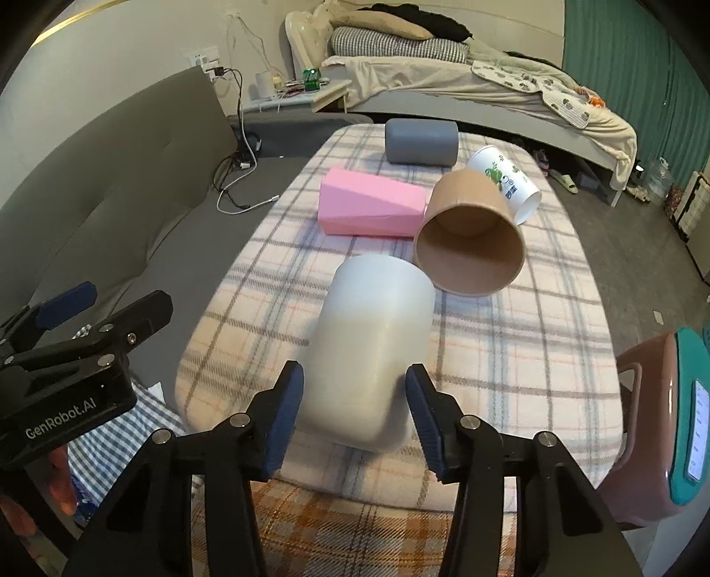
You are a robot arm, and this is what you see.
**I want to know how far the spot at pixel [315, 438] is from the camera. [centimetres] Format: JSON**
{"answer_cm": 16.1}

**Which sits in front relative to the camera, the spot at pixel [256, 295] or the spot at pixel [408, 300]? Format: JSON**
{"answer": "spot at pixel [408, 300]"}

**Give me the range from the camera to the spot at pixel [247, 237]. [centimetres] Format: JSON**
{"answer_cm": 60.2}

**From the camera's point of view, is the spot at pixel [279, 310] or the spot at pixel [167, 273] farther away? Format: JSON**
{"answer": "spot at pixel [167, 273]"}

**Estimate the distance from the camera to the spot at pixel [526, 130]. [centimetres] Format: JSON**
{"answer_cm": 106.0}

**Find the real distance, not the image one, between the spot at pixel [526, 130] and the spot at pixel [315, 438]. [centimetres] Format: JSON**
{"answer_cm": 164.4}

